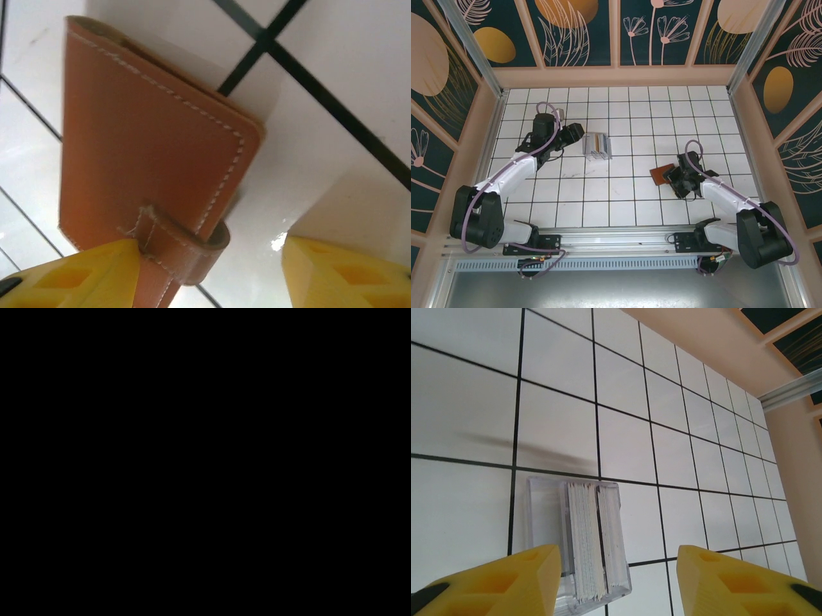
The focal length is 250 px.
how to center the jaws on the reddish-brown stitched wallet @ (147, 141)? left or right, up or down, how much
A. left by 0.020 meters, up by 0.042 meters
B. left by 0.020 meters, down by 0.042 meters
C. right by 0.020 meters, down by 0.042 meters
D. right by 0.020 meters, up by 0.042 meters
A.
